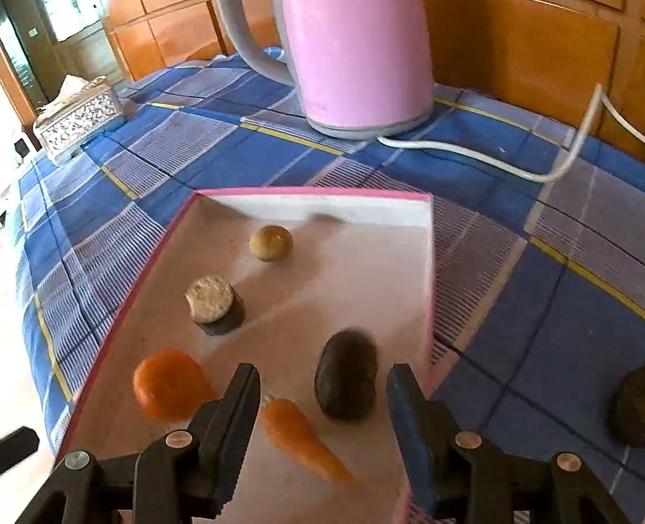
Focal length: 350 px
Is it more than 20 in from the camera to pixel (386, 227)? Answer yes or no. no
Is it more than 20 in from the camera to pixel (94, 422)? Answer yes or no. no
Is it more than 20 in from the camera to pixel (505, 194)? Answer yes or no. no
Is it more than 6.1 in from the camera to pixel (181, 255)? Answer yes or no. yes
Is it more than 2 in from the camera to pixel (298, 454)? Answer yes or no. yes
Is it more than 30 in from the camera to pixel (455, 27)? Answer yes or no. no
